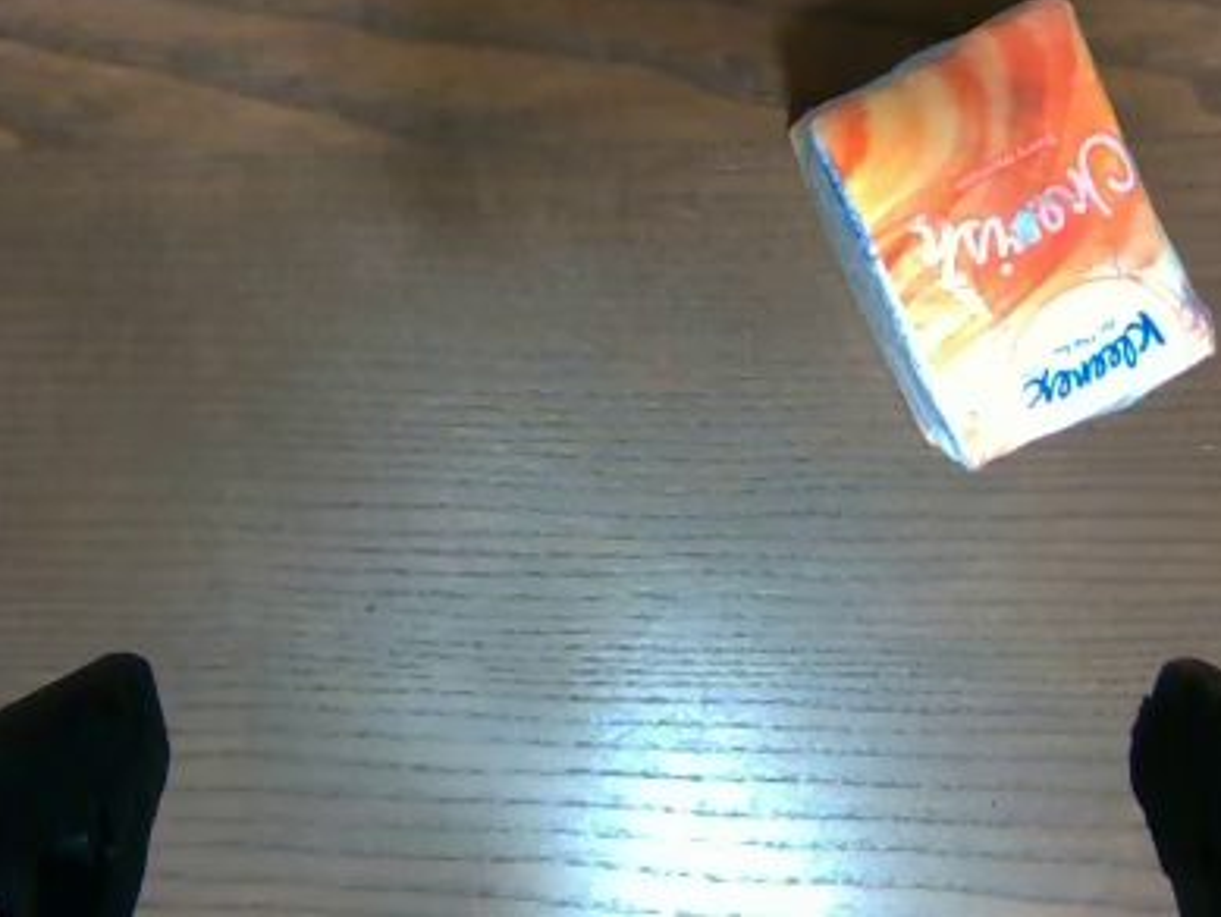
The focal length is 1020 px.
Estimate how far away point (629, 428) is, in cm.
21.5
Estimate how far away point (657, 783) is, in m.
0.226
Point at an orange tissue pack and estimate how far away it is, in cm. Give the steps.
Position in the image: (1034, 309)
Endpoints: (920, 54), (1083, 418)
Apparent size = sqrt((1083 - 920)^2 + (418 - 54)^2) = 399 px
Physical size ≈ 7.2 cm
Depth = focal length * physical size / apparent size = 1020 * 7.2 / 399 = 18.4 cm
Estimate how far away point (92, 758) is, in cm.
8.4
